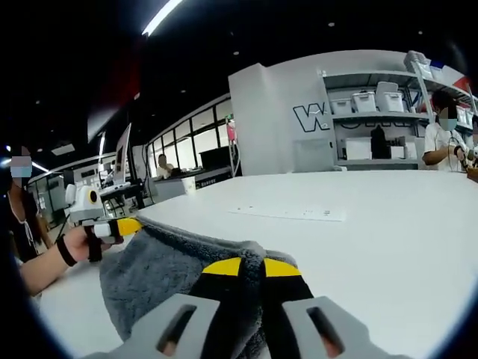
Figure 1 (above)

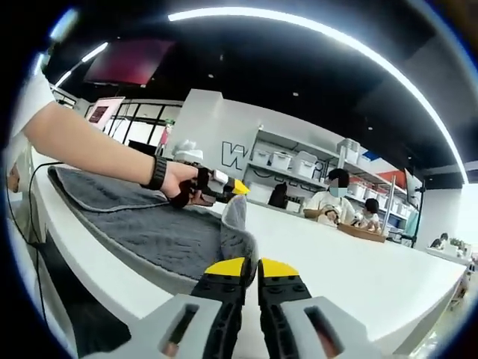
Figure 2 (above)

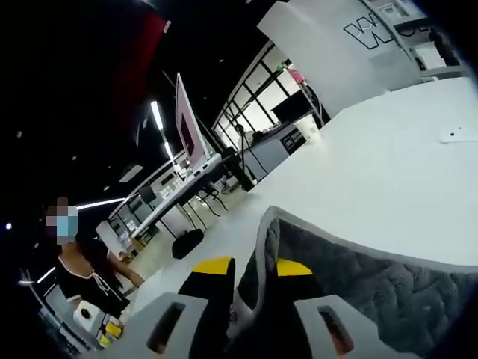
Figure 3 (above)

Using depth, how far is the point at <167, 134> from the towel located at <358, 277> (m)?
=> 5.00
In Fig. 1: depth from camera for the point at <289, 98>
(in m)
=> 2.30
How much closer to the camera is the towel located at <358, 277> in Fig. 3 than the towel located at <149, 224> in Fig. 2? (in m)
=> 0.11
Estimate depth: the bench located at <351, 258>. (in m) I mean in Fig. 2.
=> 0.30
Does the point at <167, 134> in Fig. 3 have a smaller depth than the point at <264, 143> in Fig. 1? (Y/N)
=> N
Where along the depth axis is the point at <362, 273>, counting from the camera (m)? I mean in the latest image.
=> 0.08
